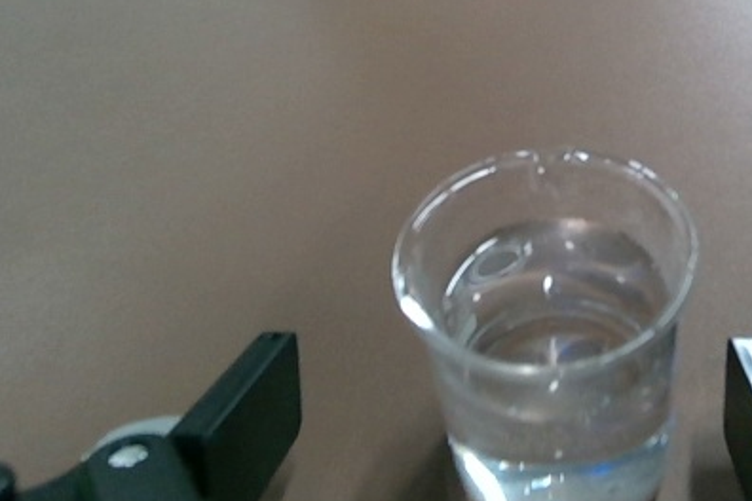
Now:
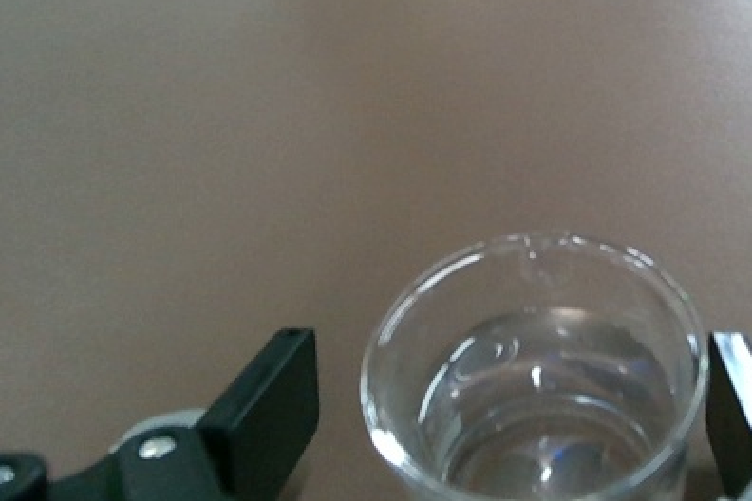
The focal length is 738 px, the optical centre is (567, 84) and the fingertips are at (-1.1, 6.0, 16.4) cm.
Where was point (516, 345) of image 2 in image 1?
[527, 250]
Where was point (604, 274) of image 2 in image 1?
[607, 185]
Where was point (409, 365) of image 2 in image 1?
[434, 258]
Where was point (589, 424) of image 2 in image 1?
[590, 323]
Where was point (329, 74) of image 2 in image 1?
[331, 24]
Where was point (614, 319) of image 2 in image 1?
[614, 226]
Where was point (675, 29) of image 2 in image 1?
out of view
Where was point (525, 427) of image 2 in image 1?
[534, 327]
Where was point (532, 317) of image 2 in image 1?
[541, 227]
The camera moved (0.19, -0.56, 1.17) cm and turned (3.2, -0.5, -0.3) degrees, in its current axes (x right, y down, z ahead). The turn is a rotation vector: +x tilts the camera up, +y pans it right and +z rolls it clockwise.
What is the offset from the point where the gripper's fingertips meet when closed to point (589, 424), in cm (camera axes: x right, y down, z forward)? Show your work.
In image 1: (590, 323)
Lens distortion: small
With the camera's turn undone = (590, 323) rotated by (-3.2, 0.5, 0.3) degrees = (596, 370)
Parallax in y = 370 − 424 = -54 px
Pixels from centre = 370 − 84 = 286 px
Depth = (focal length × move down − pixels from centre × move ahead) ÷ parallax = (738 × (-0.56) − 286 × 1.17) ÷ (-54) = (-413.28 − 334.62) ÷ (-54) = -747.9 ÷ (-54) = 13.8 cm
Right of the camera = (x − centre x) × depth ÷ focal length = (589 − 567) × 13.8 ÷ 738 = 0.4 cm
Down from the camera = (y − centre y) × depth ÷ focal length = (424 − 84) × 13.8 ÷ 738 = 6.4 cm
From the fingertips = (right, down, depth) − fingertips = (0.4, 6.4, 13.8) − (-1.1, 6.0, 16.4) = (1.5, 0.4, -2.6) cm
Between the fingers? maybe
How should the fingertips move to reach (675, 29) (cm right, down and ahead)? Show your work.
In image 1: out of view, so can't triangulate
Depth ≈ 31.7 cm
Right of the camera = (x − centre x) × depth ÷ focal length = (675 − 567) × 31.7 ÷ 738 = 4.6 cm
Down from the camera = (y − centre y) × depth ÷ focal length = (29 − 84) × 31.7 ÷ 738 = -2.4 cm
From the fingertips = (right, down, depth) − fingertips = (4.6, -2.4, 31.7) − (-1.1, 6.0, 16.4) = (5.7, -8.4, 15.3) cm
Between the fingers? no
